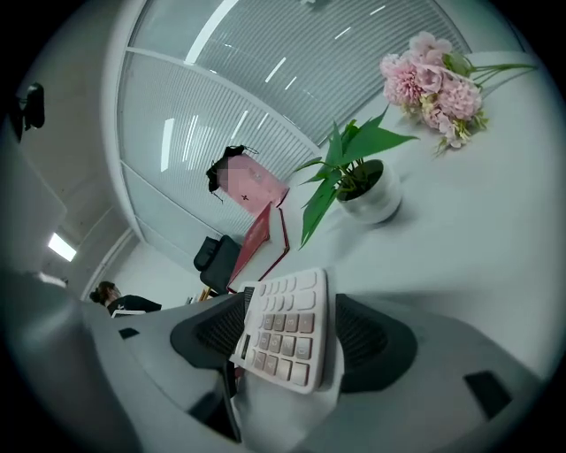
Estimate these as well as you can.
If you stretched a string from the spot at pixel x=294, y=137 straight to the spot at pixel x=279, y=124, how long would it be?
[A] 20.4 cm [B] 10.2 cm
B

Depth of the spot at pixel x=269, y=149 minus depth of the spot at pixel x=346, y=280?
[A] 100.8 cm [B] 192.4 cm [C] 52.8 cm
C

Who's closer to the camera, the spot at pixel x=169, y=223 or the spot at pixel x=294, y=137?
[A] the spot at pixel x=169, y=223 [B] the spot at pixel x=294, y=137
B

what depth is the spot at pixel x=253, y=204 at
[A] 60.3 cm [B] 161.8 cm [C] 98.8 cm [D] 264.9 cm
A

dist the spot at pixel x=269, y=149 to the spot at pixel x=165, y=241?
[A] 1035.5 cm [B] 387.6 cm [C] 633.6 cm [D] 237.2 cm
D

Check the photo: how much farther is the spot at pixel x=165, y=241 than the spot at pixel x=279, y=124?
[A] 127.1 cm [B] 21.2 cm [C] 38.5 cm [D] 69.9 cm
A

